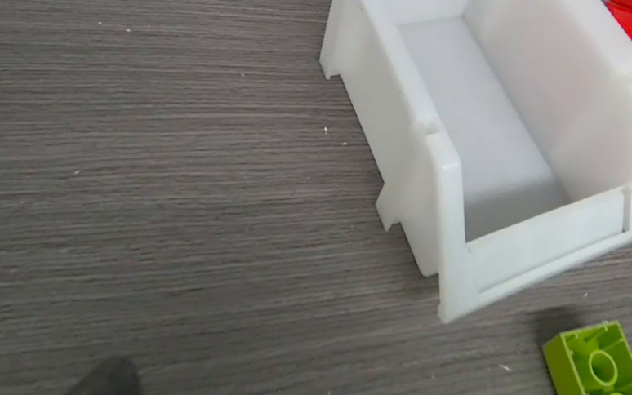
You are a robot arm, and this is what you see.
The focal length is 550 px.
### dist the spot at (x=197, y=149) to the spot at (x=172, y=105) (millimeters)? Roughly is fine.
Best guess: 29 millimetres.

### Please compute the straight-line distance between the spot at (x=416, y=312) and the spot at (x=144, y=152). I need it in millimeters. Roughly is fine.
I get 147 millimetres.

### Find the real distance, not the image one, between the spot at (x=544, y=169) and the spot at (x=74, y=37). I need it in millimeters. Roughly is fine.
It's about 267 millimetres.

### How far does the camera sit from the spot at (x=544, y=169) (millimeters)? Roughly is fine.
Looks like 302 millimetres.

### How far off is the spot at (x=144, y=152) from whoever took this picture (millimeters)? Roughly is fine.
The camera is 280 millimetres from the spot at (x=144, y=152).

